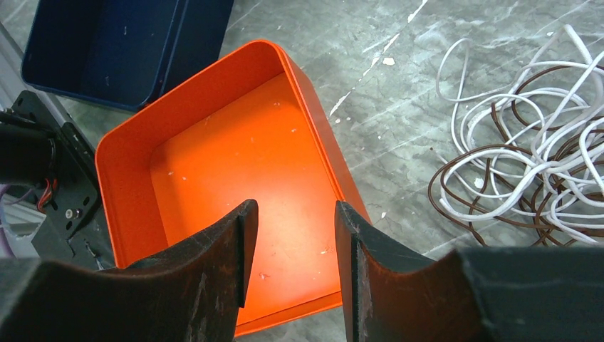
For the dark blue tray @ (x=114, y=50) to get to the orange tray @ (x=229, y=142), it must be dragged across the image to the right.
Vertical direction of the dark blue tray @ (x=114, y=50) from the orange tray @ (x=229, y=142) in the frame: up
